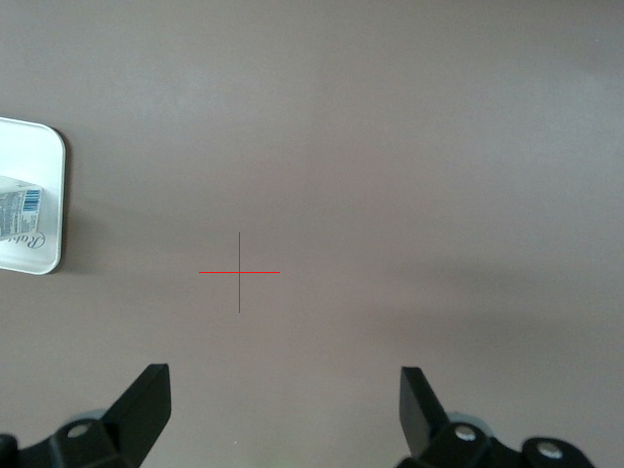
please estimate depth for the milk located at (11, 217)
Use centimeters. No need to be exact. 53 cm.
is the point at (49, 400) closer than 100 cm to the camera Yep.
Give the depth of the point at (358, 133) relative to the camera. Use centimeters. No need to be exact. 53 cm.
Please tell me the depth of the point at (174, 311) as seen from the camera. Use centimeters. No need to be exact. 60 cm.
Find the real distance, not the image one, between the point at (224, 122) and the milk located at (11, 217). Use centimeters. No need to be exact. 32 cm.
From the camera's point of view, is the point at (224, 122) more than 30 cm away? Yep.
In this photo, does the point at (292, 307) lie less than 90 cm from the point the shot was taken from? Yep.
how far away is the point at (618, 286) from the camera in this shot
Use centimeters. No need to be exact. 56 cm.
